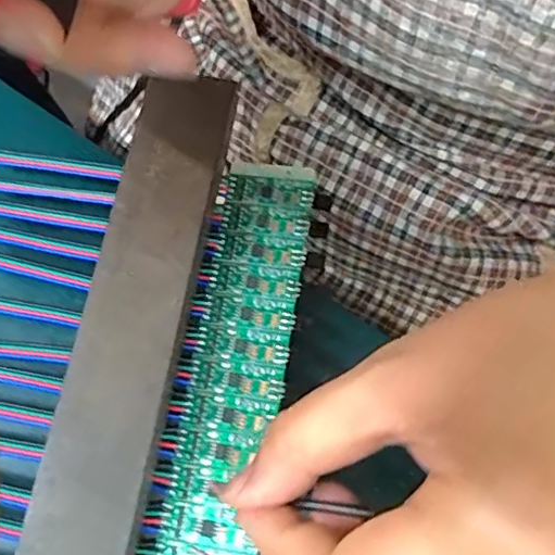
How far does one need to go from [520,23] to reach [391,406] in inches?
4.31

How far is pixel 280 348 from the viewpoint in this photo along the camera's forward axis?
21.1 centimetres

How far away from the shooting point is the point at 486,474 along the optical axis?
11.8 centimetres

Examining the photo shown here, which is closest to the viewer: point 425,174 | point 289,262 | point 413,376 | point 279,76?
point 413,376

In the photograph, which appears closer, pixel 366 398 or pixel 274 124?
pixel 366 398

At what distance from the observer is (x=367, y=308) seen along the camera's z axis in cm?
31.5

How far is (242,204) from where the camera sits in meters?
0.232

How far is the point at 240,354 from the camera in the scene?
0.694ft

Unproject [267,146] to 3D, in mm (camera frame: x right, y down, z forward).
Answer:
(-4, -59, 278)

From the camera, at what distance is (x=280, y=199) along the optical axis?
9.10 inches

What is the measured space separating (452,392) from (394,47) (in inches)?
4.70

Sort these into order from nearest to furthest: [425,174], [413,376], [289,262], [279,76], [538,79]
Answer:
[413,376], [538,79], [289,262], [425,174], [279,76]

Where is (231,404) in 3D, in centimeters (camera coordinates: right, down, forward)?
(-1.5, 4.3, 20.5)

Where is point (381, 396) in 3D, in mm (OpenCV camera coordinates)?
(26, 29, 150)

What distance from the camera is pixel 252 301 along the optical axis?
218 mm

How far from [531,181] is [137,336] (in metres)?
0.174

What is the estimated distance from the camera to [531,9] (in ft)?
0.541

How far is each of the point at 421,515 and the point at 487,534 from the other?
0.014 metres

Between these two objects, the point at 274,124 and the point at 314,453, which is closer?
the point at 314,453

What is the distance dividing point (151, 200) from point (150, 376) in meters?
0.061

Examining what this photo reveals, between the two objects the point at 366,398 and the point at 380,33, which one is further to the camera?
the point at 380,33

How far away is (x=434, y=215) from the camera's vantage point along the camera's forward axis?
25.5cm

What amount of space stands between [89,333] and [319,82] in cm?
16.7
